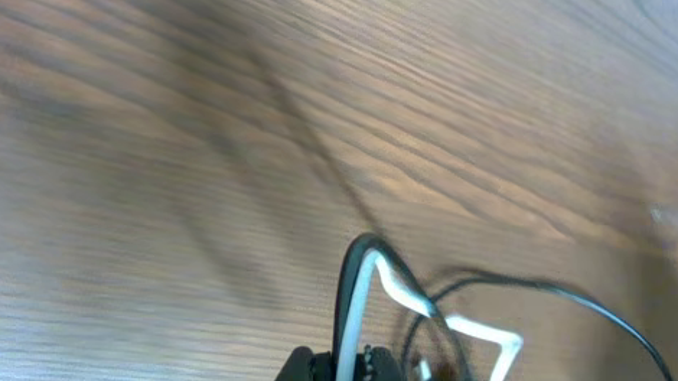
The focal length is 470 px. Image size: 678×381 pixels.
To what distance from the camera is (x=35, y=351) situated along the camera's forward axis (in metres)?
0.197

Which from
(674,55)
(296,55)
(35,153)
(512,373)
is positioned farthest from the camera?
(674,55)

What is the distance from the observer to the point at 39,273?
0.666 ft

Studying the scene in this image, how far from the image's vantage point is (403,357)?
0.278 metres

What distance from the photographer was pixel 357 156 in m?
0.286

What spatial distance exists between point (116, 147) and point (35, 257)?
0.198 feet

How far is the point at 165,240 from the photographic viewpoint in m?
0.229

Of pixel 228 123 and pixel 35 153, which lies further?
pixel 228 123

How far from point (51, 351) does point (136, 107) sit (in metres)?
0.118

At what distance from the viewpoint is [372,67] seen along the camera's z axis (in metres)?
0.302

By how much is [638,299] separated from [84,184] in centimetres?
42.0

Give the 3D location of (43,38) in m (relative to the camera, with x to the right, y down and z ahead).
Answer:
(-0.137, -0.070, 0.219)

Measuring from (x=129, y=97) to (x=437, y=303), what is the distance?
8.39 inches

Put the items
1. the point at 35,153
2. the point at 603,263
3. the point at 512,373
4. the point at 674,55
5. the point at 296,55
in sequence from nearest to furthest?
1. the point at 35,153
2. the point at 296,55
3. the point at 512,373
4. the point at 603,263
5. the point at 674,55

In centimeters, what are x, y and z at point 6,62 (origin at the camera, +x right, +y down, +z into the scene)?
(-14.9, -5.7, 21.1)

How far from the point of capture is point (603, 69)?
416mm

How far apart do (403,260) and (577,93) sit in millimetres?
229

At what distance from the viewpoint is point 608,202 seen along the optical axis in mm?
389

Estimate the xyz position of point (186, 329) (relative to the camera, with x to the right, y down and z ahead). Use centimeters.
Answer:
(-7.4, 6.8, 22.6)

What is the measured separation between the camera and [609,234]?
384mm

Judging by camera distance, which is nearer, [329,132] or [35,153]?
[35,153]

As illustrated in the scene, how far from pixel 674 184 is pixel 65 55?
501 millimetres

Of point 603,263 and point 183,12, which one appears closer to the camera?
point 183,12
